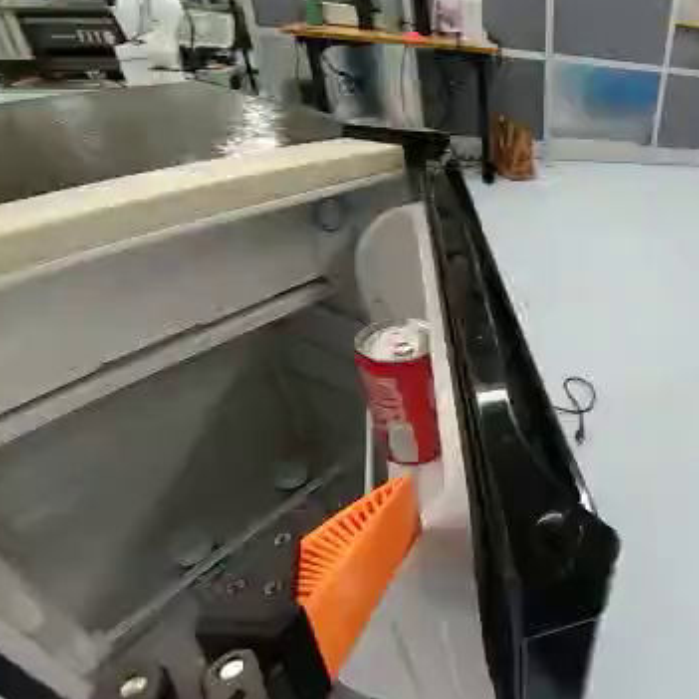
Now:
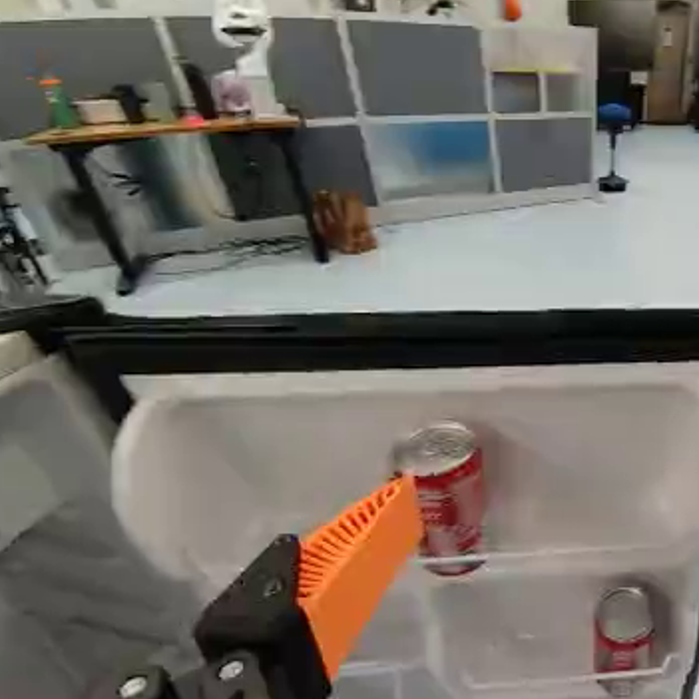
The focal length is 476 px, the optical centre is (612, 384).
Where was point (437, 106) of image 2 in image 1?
[617, 52]
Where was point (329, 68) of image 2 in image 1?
[531, 2]
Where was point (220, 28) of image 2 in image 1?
out of view
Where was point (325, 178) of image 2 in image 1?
[506, 106]
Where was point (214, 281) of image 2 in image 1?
hidden
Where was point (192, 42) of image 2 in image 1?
out of view
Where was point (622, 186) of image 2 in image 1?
out of view
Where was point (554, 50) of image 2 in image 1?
out of view
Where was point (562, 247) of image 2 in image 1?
out of view
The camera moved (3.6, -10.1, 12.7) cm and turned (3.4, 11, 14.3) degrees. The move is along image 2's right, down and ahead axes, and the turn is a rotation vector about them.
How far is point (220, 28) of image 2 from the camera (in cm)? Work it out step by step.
Same point in image 1: out of view, so can't triangulate
Estimated depth ≈ 196.2 cm
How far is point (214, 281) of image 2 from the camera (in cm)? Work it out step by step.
Same point in image 1: hidden, so can't triangulate
Estimated depth ≈ 245.9 cm
